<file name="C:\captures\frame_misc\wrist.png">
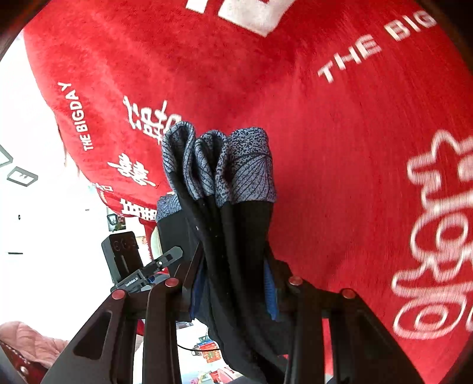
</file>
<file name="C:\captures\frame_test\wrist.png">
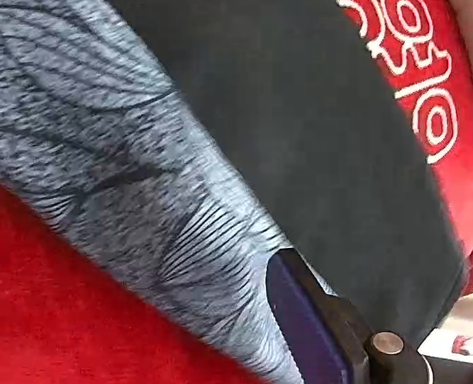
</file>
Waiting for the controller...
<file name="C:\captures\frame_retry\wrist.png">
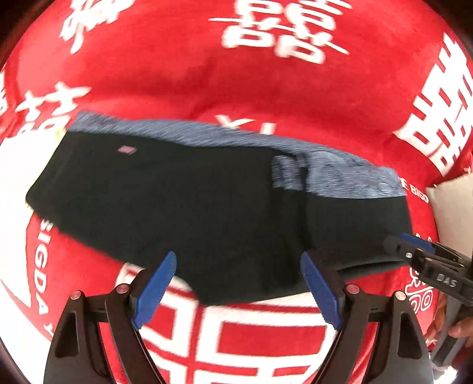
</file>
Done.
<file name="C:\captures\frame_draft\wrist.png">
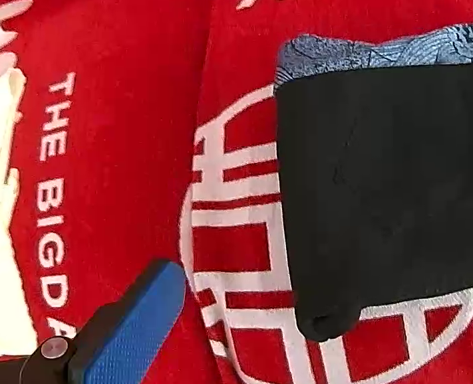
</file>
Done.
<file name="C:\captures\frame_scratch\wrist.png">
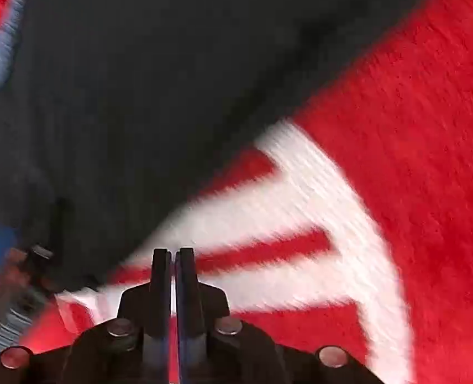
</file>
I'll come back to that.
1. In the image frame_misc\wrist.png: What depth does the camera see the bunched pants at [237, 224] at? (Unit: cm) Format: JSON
{"result_cm": 10.6}
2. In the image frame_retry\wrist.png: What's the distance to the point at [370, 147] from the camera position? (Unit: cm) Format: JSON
{"result_cm": 29.2}
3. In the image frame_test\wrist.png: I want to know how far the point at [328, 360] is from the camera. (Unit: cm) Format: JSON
{"result_cm": 8.6}
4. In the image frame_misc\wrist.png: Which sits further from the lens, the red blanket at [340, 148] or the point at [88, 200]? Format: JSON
{"result": "point at [88, 200]"}
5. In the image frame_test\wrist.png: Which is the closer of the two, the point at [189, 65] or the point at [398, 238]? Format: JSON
{"result": "point at [189, 65]"}
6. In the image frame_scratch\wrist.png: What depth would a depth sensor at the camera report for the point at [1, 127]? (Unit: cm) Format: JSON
{"result_cm": 21.8}
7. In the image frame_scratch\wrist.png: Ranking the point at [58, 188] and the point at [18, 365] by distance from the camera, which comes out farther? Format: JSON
{"result": "point at [58, 188]"}
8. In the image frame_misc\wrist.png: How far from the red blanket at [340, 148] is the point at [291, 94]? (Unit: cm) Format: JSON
{"result_cm": 11.1}
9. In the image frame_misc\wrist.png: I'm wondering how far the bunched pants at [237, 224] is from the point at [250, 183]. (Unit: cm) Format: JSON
{"result_cm": 2.5}
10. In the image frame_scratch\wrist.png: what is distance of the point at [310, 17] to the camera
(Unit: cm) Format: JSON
{"result_cm": 9.3}
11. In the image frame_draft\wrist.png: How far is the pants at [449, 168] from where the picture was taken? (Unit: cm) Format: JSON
{"result_cm": 24.7}
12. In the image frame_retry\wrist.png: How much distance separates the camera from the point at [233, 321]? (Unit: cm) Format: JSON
{"result_cm": 15.8}
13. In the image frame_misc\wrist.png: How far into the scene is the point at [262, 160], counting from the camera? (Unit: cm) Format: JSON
{"result_cm": 10.7}
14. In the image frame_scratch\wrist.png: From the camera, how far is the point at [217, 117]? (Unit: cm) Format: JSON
{"result_cm": 11.8}
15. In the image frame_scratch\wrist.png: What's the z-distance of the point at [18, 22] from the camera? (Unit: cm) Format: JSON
{"result_cm": 18.0}
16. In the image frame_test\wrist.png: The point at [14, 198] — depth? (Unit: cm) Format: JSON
{"result_cm": 13.4}
